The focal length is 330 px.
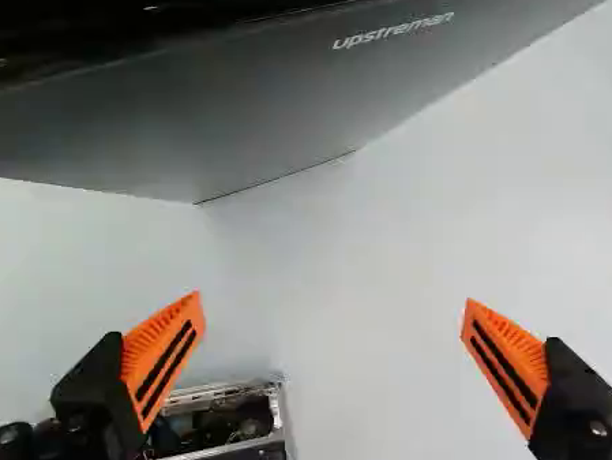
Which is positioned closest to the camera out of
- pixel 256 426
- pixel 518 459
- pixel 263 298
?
pixel 256 426

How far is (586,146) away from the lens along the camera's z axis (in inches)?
42.07

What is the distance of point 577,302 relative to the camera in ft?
3.552

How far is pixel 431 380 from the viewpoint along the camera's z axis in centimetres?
99.3

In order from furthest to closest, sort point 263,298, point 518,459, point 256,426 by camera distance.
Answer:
point 518,459
point 263,298
point 256,426

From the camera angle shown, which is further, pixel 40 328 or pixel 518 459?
pixel 518 459

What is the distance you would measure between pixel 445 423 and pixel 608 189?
40.33 inches

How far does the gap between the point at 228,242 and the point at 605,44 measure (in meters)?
1.474

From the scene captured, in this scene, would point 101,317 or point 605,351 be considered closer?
point 101,317

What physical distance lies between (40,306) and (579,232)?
64.26 inches

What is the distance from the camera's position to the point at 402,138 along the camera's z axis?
0.952m

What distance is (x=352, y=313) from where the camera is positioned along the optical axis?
0.942 meters

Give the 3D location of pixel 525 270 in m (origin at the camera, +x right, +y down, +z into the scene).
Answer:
(0.745, 0.139, 1.042)

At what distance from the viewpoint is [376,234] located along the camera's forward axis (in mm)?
947

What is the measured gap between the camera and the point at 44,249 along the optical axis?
31.91 inches

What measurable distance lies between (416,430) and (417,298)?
1.392 feet

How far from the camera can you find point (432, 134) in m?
0.964

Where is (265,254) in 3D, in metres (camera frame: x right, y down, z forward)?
(-0.110, 0.067, 0.895)

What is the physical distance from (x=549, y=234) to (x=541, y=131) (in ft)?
1.151

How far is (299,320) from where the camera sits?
0.918 meters

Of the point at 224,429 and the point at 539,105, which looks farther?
the point at 539,105

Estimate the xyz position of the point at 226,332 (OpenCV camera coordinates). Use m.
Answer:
(-0.210, 0.274, 0.887)

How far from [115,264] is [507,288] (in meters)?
1.161
